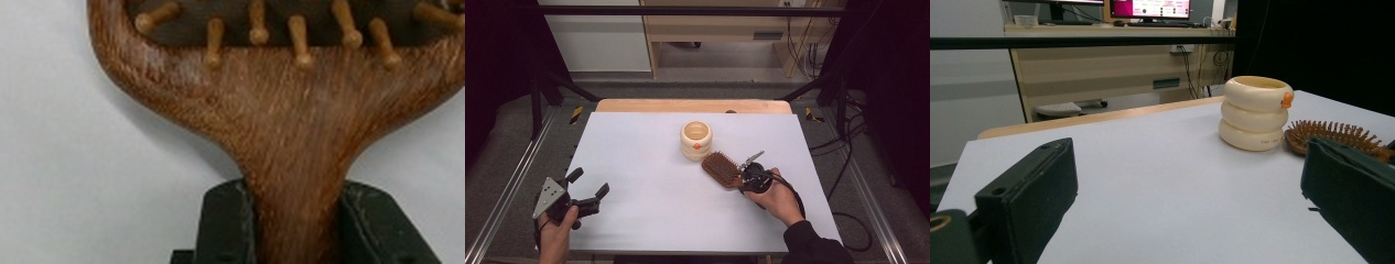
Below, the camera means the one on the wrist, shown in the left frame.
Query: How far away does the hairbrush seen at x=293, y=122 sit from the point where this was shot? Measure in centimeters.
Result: About 8.5 cm.
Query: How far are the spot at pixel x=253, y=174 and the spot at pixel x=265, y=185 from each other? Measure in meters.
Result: About 0.003 m.
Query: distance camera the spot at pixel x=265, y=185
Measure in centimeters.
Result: About 8.5 cm.
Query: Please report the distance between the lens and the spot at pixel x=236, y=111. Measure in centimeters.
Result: About 8.6 cm.
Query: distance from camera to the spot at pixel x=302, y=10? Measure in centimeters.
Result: About 8.6 cm.
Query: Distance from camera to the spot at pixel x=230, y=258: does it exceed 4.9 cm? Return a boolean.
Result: True
